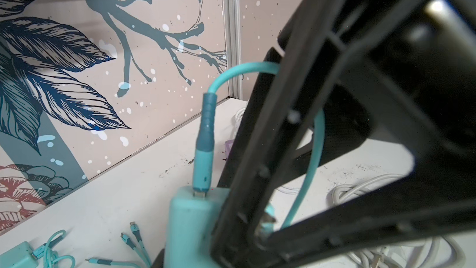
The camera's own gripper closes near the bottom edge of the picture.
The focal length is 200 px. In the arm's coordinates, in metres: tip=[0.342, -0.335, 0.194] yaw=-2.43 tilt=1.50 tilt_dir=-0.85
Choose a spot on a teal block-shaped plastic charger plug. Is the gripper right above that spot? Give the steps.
Teal block-shaped plastic charger plug: at (195, 245)
Where the gripper would land: (212, 256)
Error right in the picture ≈ -0.003 m
Error up in the picture ≈ -0.012 m, after correcting for the viewing angle (in raw pixels, the point is above the landing spot)
Picture right, in the arm's axes = (cos(yaw), sin(yaw)) = (cos(-2.43), sin(-2.43)) = (-0.757, -0.653)
Picture up, in the arm's axes = (-sin(yaw), cos(yaw)) = (0.653, -0.757)
Move = error right * picture right + error up * picture up = -0.003 * (-0.757, -0.653) + (-0.012) * (0.653, -0.757) = (-0.006, 0.011) m
Target = tip + move = (0.342, -0.335) + (-0.006, 0.011) = (0.336, -0.324) m
Length of the move = sqrt((-0.006)^2 + 0.011^2) = 0.013 m
Lined up (within 0.02 m)? 0.013 < 0.02, so yes
